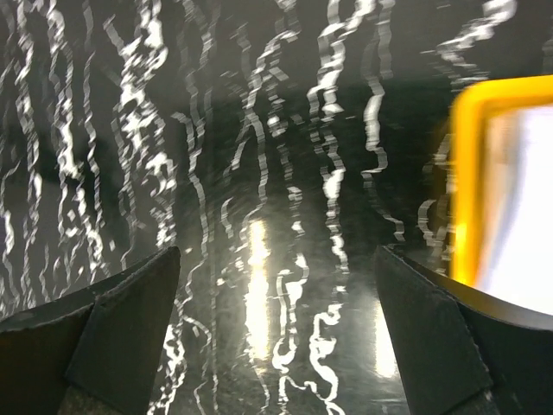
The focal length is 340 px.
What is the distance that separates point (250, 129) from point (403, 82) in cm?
14.7

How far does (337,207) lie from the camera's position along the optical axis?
1.037 ft

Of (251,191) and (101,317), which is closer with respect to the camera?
(101,317)

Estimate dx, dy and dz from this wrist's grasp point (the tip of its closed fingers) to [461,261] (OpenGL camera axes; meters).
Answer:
(0.128, -0.015, -0.084)

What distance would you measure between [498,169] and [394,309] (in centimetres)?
16.8

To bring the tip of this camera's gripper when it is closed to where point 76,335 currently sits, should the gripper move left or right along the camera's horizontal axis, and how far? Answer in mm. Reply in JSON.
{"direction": "left", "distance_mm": 43}

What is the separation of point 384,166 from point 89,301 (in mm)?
265

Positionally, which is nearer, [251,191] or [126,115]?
[251,191]

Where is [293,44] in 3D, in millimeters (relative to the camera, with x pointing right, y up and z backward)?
(13, 157, -318)

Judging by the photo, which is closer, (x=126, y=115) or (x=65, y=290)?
(x=126, y=115)

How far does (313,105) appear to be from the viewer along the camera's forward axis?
0.32 meters

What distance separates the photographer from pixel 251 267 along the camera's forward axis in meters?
0.34

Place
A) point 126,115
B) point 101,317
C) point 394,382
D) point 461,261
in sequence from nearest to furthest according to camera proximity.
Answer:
point 101,317 → point 461,261 → point 394,382 → point 126,115

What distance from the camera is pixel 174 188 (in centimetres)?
36.4

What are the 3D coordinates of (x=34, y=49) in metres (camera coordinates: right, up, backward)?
(-0.301, 0.198, -0.410)

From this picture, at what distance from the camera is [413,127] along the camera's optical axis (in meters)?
0.29

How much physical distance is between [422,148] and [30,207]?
1.527 ft

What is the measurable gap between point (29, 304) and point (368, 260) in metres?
0.44

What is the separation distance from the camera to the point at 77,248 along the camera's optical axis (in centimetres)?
41.0

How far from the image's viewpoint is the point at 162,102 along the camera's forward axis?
14.28 inches

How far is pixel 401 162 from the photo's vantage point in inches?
11.70

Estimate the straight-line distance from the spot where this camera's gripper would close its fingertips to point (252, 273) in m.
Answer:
0.20

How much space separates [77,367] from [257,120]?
28.7 cm

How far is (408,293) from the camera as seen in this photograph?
111 millimetres

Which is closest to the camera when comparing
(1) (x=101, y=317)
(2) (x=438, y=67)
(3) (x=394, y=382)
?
(1) (x=101, y=317)

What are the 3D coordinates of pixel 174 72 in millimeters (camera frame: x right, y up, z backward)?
(-112, 147, -356)

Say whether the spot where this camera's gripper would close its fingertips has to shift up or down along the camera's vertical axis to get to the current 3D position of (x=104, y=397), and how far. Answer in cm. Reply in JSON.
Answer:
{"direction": "down", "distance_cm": 2.8}
